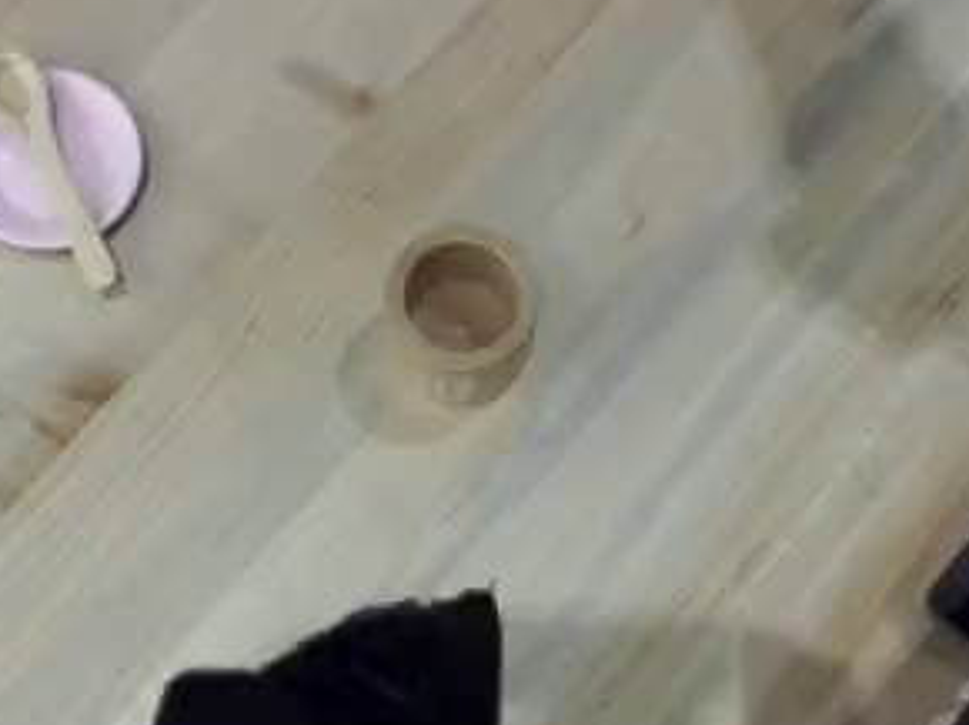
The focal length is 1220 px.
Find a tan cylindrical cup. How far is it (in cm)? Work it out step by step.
Pixel: (456, 292)
Opposite edges: (433, 231), (494, 394)
Apparent size = √((494 - 433)² + (394 - 231)²) = 174 px
Real size ≈ 6.7 cm
Distance = focal length · real size / apparent size = 1220 · 6.7 / 174 = 47.0 cm
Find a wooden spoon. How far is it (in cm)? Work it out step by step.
Pixel: (18, 81)
Opposite edges: (1, 55), (117, 288)
Apparent size = √((117 - 1)² + (288 - 55)²) = 260 px
Real size ≈ 11.3 cm
Distance = focal length · real size / apparent size = 1220 · 11.3 / 260 = 53.0 cm
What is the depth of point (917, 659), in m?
0.510
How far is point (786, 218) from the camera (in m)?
0.533
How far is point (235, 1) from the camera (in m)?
0.533
